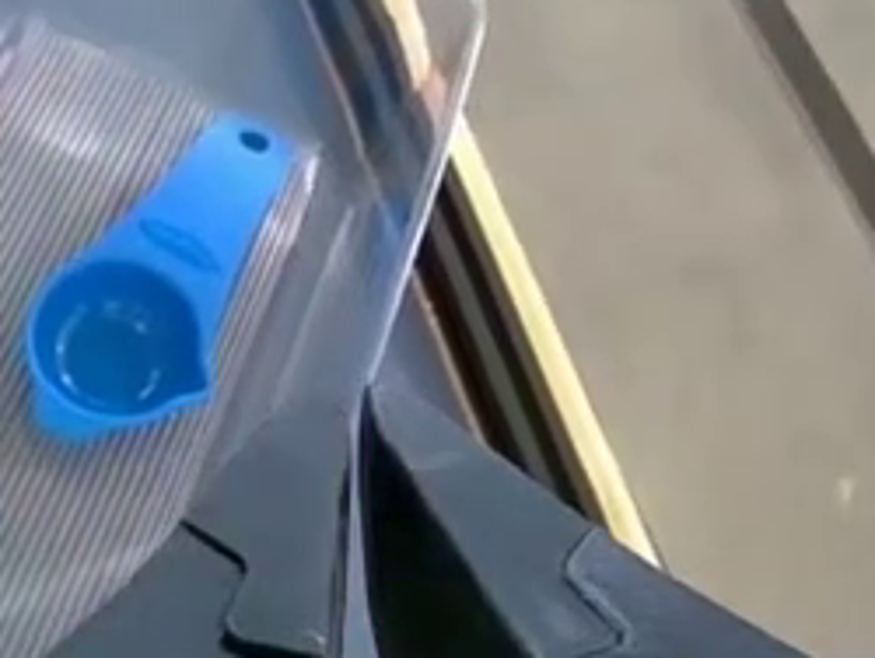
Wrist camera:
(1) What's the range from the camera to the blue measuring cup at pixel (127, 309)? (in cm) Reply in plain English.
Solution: In camera coordinates, the blue measuring cup at pixel (127, 309) has a depth of 32.1 cm.
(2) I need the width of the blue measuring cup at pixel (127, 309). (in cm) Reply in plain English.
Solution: A grasp on the blue measuring cup at pixel (127, 309) requires a jaw opening of about 4.4 cm.
